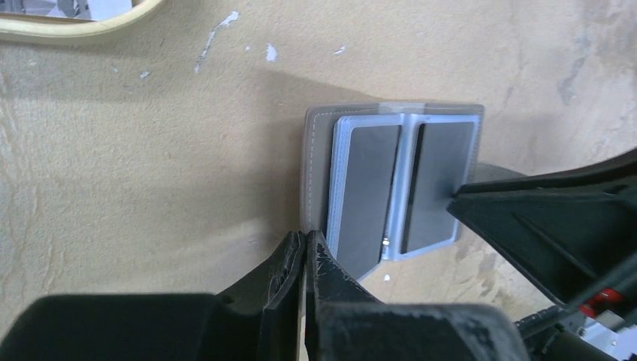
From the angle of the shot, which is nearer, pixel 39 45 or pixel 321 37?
pixel 39 45

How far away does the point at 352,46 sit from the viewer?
16.5 centimetres

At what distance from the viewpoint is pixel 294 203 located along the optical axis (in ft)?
0.566

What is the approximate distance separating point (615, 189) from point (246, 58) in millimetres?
183

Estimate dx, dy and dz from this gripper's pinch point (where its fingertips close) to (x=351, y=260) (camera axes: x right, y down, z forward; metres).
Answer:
(0.022, 0.015, 0.021)

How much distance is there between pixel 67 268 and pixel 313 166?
0.108m

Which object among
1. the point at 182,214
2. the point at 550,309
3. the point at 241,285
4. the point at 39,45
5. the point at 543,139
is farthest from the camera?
the point at 550,309

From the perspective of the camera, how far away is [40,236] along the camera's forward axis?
12.1 centimetres

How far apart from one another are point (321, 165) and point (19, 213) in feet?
0.374

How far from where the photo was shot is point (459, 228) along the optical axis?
242mm

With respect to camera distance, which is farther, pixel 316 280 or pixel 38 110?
pixel 38 110

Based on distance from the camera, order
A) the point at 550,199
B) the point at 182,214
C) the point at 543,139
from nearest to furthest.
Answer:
the point at 182,214
the point at 550,199
the point at 543,139

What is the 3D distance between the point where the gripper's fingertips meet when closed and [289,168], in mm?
38

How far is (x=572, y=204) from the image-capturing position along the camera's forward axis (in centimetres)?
16.6

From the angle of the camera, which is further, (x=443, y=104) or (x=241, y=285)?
(x=443, y=104)

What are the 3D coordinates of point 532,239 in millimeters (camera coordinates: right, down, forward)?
(118, 32, 180)

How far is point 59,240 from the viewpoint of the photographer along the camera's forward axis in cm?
12.5

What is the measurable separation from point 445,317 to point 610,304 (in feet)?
0.624

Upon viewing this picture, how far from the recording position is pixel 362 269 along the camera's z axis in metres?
0.180

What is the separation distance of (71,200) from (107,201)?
1.2cm

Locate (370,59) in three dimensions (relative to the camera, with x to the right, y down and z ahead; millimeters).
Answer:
(25, -66, 172)

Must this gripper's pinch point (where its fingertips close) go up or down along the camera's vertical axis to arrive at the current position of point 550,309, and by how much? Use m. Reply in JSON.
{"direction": "down", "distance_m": 0.129}

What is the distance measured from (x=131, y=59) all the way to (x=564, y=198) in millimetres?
210

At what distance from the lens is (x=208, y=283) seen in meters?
0.161

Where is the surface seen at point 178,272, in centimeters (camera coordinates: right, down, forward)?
(-6.9, 4.2, 15.2)

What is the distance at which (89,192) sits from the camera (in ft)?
0.411

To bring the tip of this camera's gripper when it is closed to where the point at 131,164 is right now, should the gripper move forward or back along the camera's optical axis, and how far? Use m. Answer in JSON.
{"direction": "back", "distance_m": 0.018}
